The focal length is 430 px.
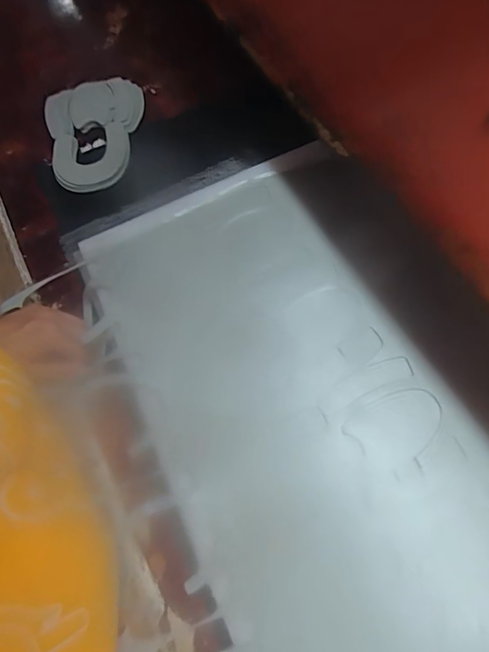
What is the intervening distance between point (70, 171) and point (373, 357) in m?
0.408

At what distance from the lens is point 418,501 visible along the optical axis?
13.12 inches

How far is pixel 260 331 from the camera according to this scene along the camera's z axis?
16.01 inches

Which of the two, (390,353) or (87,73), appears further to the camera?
(87,73)

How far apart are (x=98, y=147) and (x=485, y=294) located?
475 millimetres

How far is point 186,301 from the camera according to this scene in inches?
16.70

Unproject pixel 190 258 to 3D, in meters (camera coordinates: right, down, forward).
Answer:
(-0.055, -0.069, 0.441)

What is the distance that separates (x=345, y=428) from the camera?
1.179 feet

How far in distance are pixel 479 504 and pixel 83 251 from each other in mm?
421

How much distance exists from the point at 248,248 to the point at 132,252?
120 millimetres

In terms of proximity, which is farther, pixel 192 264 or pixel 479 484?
pixel 192 264

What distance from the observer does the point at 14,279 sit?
0.463 m

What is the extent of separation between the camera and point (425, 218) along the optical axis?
0.364 metres

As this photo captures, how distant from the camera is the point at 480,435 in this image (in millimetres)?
352

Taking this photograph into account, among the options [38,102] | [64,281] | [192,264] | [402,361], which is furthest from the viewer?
[38,102]

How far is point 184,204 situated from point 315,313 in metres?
0.181

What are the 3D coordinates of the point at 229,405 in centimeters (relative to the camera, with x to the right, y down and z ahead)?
(-1.4, 7.0, 38.1)

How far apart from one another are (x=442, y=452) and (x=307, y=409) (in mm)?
111

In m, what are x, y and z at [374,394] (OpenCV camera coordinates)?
(0.111, 0.058, 0.369)

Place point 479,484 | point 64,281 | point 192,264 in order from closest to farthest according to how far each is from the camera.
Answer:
point 479,484, point 192,264, point 64,281

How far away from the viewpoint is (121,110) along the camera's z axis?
0.559 m

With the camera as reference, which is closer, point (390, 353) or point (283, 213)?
point (390, 353)

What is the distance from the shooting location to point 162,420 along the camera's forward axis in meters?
0.372
